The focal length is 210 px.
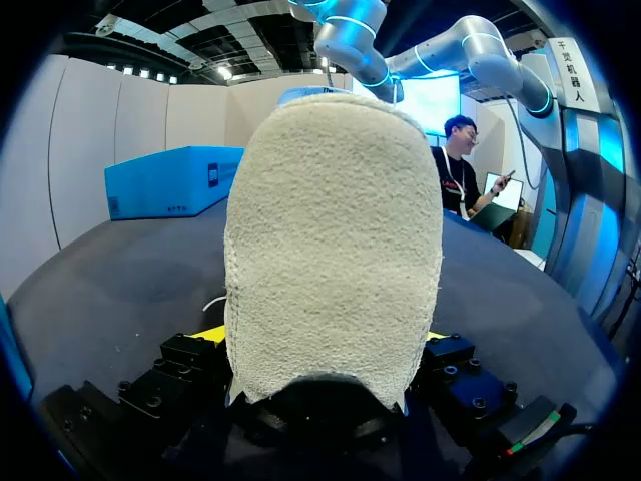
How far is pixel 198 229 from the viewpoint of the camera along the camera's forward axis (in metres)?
0.306

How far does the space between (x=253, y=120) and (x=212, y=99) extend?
2.150 ft

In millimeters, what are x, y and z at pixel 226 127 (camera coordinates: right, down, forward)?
(-1159, -1489, 2203)

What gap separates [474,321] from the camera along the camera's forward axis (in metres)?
0.140

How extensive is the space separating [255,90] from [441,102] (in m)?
2.040

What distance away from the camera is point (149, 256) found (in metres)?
0.214

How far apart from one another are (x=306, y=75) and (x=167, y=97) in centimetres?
163.5

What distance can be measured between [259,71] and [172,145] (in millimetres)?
3626

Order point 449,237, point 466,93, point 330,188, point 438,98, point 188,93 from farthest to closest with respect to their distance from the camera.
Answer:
1. point 188,93
2. point 466,93
3. point 438,98
4. point 449,237
5. point 330,188

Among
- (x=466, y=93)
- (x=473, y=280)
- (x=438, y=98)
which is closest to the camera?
(x=473, y=280)

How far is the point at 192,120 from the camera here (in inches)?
73.11

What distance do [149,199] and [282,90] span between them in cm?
232.8

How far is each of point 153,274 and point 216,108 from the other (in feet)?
8.962

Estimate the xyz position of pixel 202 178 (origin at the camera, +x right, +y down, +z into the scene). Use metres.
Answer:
(-0.243, -0.140, 0.383)

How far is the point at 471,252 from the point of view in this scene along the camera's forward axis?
27.9 cm

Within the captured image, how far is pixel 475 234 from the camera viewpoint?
1.180 ft

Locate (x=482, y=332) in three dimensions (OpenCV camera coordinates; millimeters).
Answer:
(137, 72, 127)

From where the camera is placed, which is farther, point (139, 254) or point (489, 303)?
point (139, 254)

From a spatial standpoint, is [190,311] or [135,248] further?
[135,248]

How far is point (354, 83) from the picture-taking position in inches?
66.57

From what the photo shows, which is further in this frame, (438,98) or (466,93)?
(466,93)

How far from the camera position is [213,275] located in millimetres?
195

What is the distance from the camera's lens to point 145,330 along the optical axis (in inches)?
4.41
